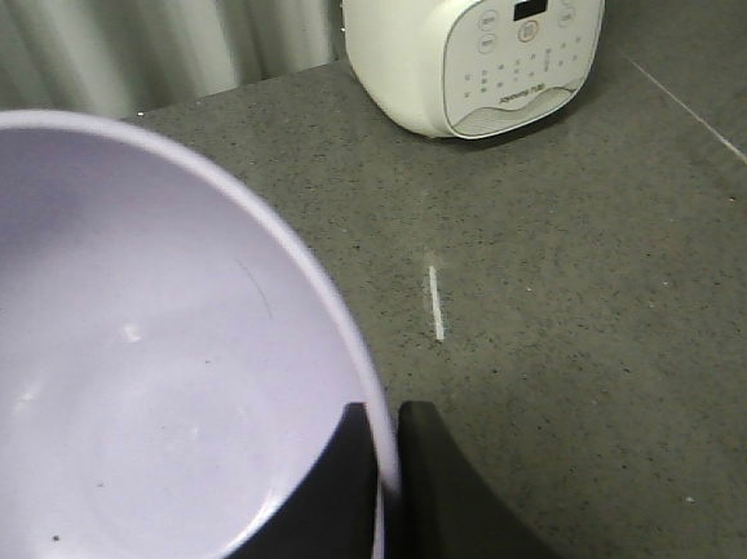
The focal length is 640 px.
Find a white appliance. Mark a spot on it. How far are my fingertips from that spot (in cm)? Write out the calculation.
Where the fingertips would meet: pixel (389, 450), depth ≈ 12.0 cm
White appliance: pixel (476, 65), depth ≈ 51.8 cm
Forward = object depth - fingertip depth = 51.8 - 12.0 = 39.8 cm
Right of the fingertips ≈ 7.0 cm
Down from the fingertips ≈ -21.2 cm
Straight-line distance = √(forward² + right² + down²) = √(39.8² + 7.0² + (-21.2)²) = 45.6 cm
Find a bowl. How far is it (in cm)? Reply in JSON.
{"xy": [133, 387], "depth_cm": 16.7}
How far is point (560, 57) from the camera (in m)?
0.546
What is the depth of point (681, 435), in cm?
41.4
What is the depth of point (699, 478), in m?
0.395
